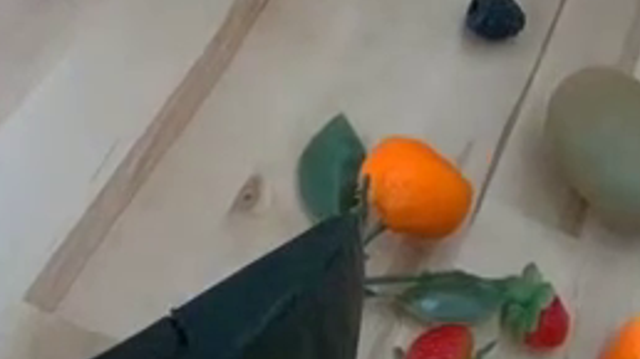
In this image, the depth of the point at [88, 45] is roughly 34.3 cm.
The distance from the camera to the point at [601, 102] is 31.3 cm.
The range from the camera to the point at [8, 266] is 30.4 cm.
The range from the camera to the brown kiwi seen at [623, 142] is 30.1 cm.
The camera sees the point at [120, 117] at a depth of 33.0 cm.
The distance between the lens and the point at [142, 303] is 30.2 cm.
